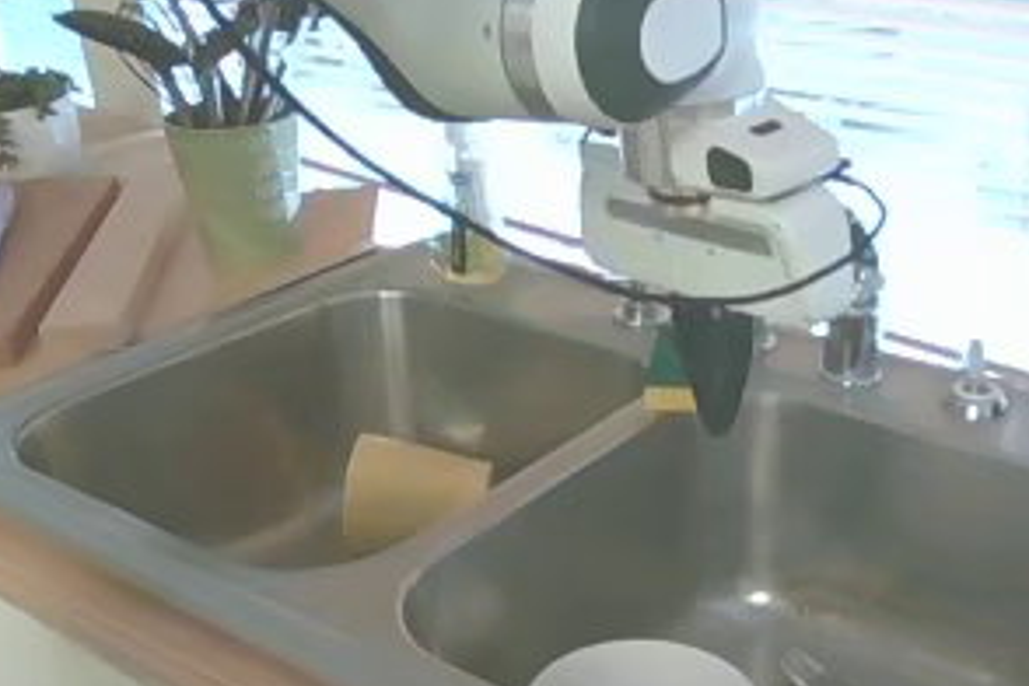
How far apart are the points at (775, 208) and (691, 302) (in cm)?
11.5
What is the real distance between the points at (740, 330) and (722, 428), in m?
0.07
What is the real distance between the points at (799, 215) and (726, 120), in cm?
6.6
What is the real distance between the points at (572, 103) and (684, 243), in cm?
16.0
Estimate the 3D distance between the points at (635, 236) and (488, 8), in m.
0.20
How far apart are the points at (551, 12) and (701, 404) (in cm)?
29.3
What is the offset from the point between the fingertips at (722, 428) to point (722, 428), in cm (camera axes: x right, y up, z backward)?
0.0, 0.1, 1.2
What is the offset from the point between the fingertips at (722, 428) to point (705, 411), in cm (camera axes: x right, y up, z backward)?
-1.1, 1.1, 1.3
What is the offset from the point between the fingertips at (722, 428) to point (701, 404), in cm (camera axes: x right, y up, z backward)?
-1.3, 1.6, 1.3
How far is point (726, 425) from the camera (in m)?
0.86
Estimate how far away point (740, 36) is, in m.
0.74
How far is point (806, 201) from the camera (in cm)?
74.0
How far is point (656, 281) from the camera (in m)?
0.83
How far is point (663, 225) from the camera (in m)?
0.81
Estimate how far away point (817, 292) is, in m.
0.74
